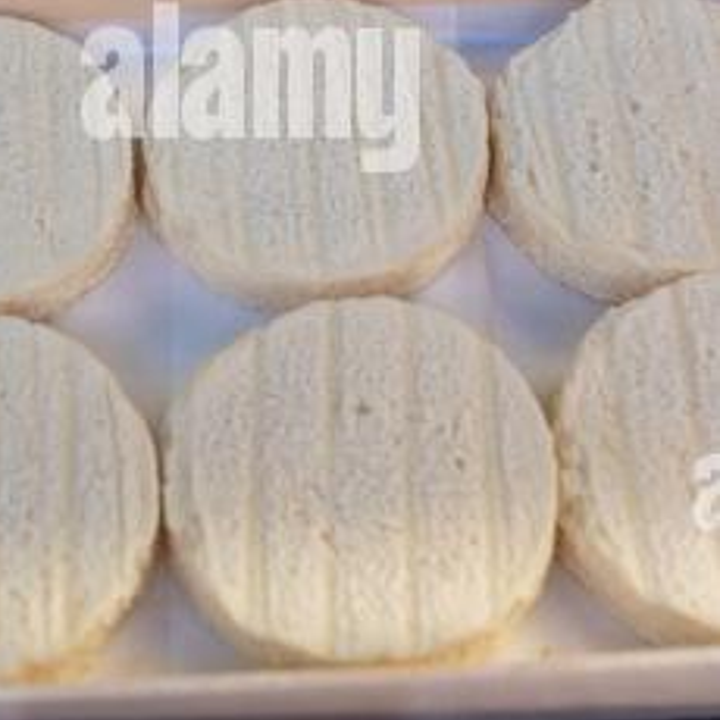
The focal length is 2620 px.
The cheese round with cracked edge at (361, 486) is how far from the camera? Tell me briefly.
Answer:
62.7 centimetres from the camera.
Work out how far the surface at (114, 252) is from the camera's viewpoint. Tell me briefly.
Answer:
About 68.6 centimetres from the camera.
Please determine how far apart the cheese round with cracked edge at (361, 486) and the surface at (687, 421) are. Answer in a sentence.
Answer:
It's about 8.3 centimetres.
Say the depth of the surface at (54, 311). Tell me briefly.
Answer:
67.6 centimetres.
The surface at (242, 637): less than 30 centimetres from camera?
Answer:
nope
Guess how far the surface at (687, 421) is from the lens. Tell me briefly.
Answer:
Estimated at 64.2 centimetres.
